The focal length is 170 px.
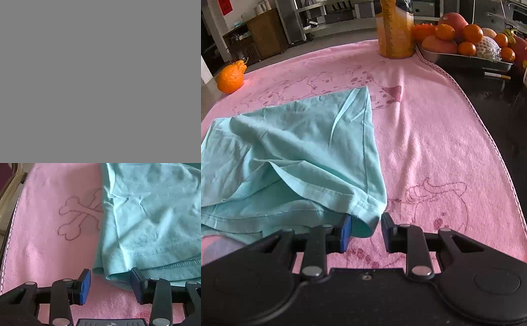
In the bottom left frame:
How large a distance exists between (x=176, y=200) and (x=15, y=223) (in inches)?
9.29

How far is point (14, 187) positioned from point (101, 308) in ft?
0.982

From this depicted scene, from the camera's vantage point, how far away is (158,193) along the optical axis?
0.656ft

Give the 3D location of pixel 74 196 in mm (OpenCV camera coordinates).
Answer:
(-39, -71, 246)

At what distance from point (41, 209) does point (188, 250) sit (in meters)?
0.211

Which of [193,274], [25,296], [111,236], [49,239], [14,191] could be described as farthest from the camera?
[14,191]

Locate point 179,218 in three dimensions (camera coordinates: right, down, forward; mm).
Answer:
(88, -29, 176)

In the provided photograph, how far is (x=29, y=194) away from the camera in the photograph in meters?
0.281

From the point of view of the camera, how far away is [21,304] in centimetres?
7.2

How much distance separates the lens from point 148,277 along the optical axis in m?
0.154

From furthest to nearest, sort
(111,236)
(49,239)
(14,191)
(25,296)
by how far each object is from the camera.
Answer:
(14,191) > (49,239) > (111,236) > (25,296)

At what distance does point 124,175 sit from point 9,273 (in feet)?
0.670

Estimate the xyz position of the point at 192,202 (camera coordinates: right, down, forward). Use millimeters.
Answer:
(112, -51, 183)

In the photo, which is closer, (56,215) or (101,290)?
(101,290)

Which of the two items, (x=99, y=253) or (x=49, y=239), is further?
(x=49, y=239)

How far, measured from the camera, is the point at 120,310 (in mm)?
148

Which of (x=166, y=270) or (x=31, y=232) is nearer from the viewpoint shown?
(x=166, y=270)

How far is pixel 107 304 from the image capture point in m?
0.154

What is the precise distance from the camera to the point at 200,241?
0.155m

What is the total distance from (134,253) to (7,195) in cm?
27.0

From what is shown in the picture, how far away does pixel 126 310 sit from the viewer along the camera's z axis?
146mm

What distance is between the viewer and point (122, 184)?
216 mm

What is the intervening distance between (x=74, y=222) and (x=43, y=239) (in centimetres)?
4.7
